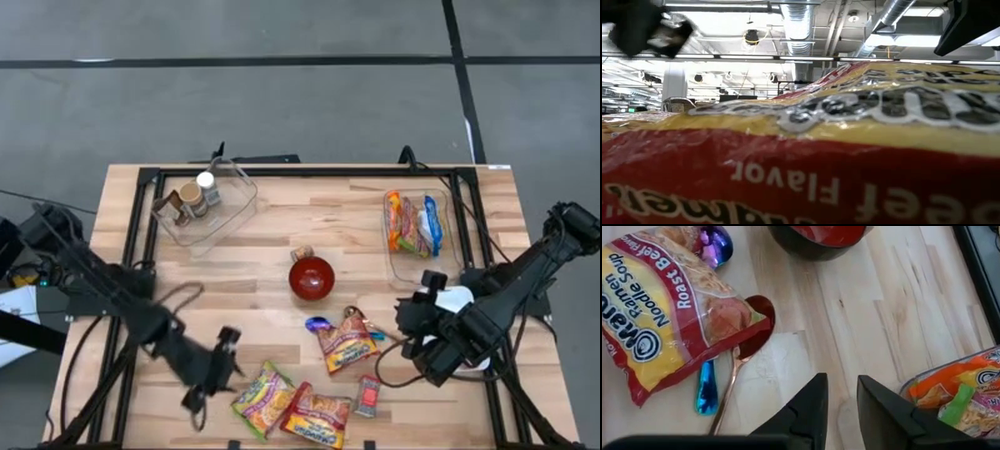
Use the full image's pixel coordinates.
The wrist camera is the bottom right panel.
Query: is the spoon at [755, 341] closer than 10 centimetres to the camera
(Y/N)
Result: N.
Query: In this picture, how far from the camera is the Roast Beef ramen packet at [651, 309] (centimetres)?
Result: 19.1 centimetres.
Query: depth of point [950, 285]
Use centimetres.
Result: 41.9 centimetres.
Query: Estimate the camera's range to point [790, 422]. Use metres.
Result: 0.064 metres.
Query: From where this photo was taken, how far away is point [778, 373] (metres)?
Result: 0.265 metres.
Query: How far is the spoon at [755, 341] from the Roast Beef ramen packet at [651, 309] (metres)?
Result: 0.091 metres.
